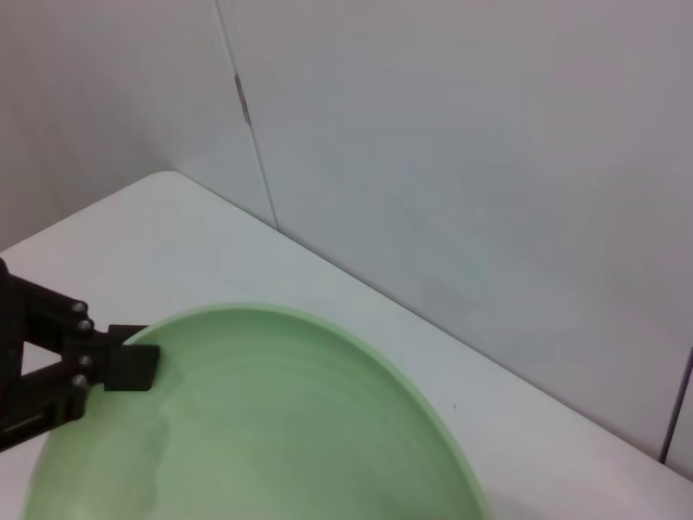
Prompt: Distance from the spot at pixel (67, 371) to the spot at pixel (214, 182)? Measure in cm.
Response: 50.7

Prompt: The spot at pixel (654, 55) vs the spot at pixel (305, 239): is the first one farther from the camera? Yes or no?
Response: no

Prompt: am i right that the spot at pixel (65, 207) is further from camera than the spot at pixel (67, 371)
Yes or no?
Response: yes

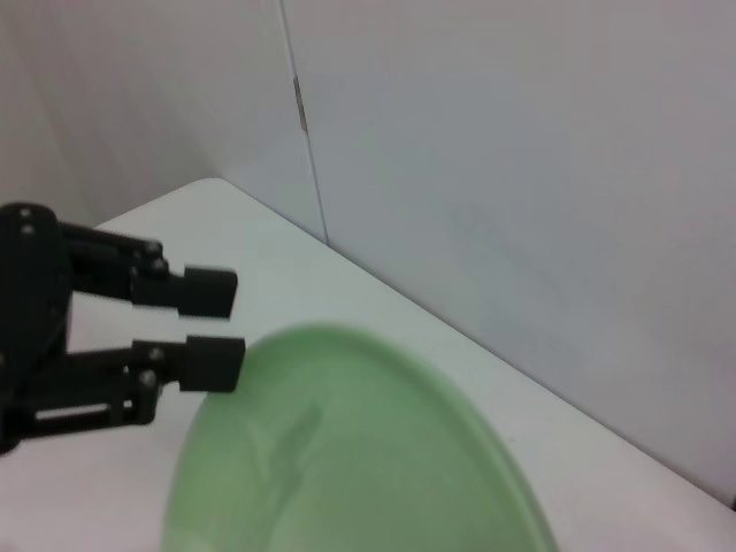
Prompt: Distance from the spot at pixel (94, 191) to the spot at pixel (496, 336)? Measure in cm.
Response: 97.0

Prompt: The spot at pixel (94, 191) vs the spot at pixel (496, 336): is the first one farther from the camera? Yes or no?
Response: yes

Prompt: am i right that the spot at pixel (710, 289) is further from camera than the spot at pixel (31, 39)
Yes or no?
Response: no

